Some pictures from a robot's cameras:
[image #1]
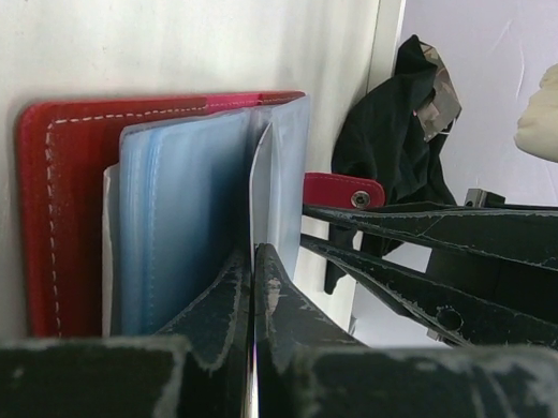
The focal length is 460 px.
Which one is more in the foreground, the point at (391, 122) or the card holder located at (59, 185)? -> card holder located at (59, 185)
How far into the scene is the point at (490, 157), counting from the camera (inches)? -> 24.1
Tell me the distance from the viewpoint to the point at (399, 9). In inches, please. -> 16.1
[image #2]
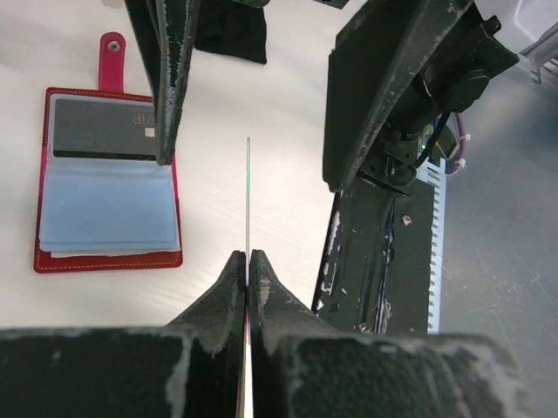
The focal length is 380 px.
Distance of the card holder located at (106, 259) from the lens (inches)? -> 10.5
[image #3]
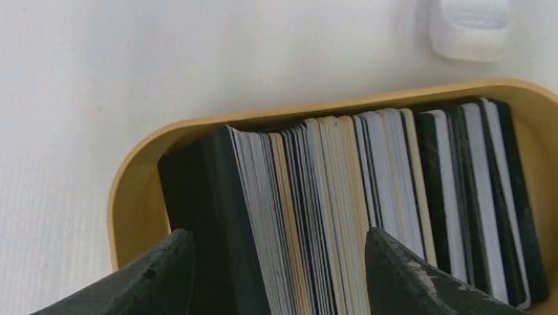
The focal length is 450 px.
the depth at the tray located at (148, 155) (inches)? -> 7.3
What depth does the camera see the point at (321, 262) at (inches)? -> 6.7
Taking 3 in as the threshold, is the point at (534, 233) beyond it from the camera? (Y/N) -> Y
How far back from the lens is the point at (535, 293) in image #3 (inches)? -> 6.9
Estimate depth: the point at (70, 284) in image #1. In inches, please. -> 3.2
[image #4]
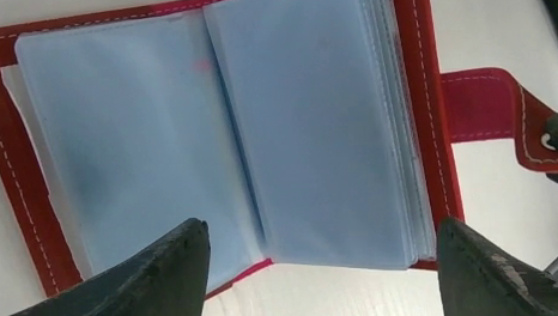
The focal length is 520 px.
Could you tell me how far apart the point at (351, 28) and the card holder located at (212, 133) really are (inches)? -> 2.5
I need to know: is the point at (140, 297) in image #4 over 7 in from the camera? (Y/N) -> N
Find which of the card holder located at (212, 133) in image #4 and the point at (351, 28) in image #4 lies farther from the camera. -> card holder located at (212, 133) in image #4
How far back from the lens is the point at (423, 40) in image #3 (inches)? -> 8.4
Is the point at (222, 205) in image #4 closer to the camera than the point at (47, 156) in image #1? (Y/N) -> N
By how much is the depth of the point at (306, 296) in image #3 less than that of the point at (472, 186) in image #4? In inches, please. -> 3.9
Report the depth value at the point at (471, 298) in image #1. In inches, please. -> 7.0
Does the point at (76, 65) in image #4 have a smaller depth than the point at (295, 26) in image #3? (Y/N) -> Y
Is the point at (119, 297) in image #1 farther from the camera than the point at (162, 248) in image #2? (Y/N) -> N
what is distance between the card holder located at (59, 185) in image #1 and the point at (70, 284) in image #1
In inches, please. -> 0.7
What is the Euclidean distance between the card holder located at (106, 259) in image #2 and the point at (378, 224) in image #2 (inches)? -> 10.1
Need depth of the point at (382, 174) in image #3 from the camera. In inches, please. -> 6.7
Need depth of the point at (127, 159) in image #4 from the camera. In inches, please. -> 6.7
